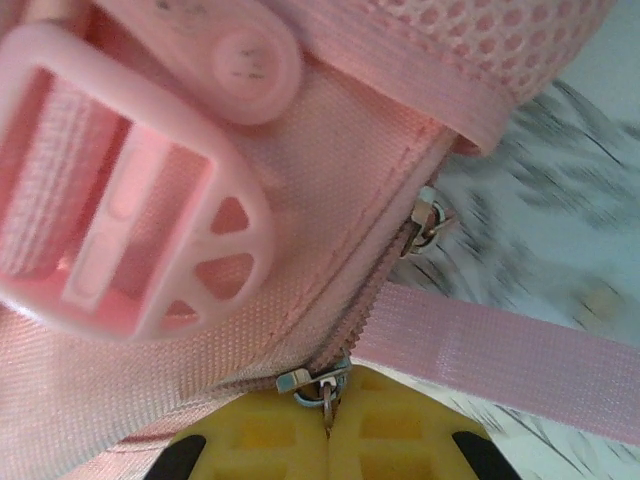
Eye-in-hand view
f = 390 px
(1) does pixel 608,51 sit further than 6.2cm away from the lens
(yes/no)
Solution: Yes.
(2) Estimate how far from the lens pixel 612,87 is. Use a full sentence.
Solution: The estimated depth of pixel 612,87 from the camera is 10.6cm.
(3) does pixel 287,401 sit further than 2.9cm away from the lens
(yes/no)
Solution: Yes.
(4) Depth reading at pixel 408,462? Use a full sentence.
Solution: The distance from the camera to pixel 408,462 is 5.8cm.
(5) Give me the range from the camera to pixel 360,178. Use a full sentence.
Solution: Measured from the camera, pixel 360,178 is 6.2cm away.
